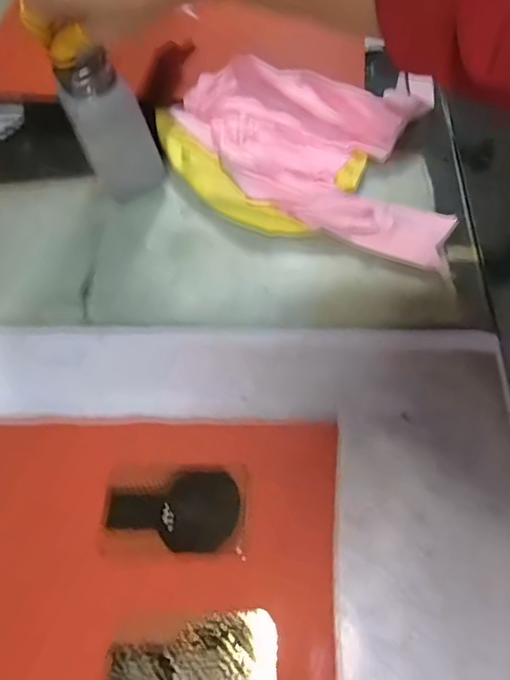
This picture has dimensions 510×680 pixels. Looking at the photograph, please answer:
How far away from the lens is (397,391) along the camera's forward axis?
0.358 m

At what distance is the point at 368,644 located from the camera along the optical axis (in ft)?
1.004

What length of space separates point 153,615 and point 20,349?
0.209 metres

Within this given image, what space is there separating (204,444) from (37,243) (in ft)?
0.795

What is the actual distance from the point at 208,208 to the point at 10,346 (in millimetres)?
192

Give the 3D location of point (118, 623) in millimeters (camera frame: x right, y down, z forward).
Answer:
(-73, 154, 320)

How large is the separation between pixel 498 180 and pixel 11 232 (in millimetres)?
1201

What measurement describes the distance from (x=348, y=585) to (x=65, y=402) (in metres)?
0.224

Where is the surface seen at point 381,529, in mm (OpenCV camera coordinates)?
(81, 113, 326)

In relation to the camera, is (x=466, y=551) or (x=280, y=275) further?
(x=280, y=275)

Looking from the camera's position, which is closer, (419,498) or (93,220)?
(419,498)

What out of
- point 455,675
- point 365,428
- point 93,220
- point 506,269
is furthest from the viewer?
point 506,269

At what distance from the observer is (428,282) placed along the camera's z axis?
39.6 cm

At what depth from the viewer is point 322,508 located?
1.101 ft

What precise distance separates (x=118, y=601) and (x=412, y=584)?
0.170 m

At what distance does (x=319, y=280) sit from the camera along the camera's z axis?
409 mm

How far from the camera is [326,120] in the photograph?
44.6 cm

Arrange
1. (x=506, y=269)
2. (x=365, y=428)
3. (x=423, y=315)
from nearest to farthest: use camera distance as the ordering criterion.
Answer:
(x=365, y=428)
(x=423, y=315)
(x=506, y=269)

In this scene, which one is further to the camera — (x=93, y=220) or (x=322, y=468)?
(x=93, y=220)

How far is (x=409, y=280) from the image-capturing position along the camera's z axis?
400 mm

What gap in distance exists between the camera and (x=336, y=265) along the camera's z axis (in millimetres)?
412

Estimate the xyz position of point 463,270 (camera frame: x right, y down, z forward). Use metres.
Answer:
(0.176, -0.060, 0.401)

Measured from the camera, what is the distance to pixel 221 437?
0.353 m
